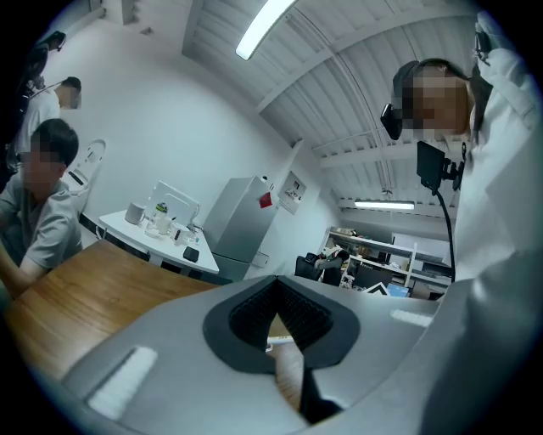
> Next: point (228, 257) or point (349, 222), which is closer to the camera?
point (228, 257)
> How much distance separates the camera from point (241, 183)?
1.31 m
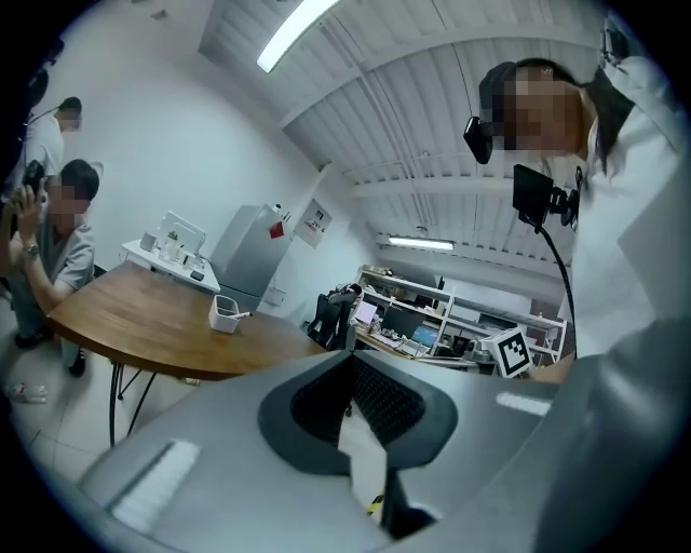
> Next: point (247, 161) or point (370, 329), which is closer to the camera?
point (247, 161)
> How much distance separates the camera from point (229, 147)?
1.34 m
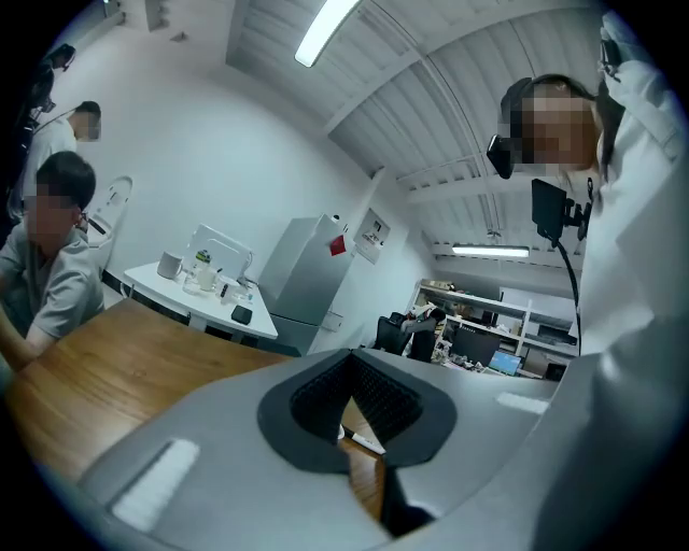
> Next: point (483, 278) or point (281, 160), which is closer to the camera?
point (281, 160)
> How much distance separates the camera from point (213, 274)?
0.58 m
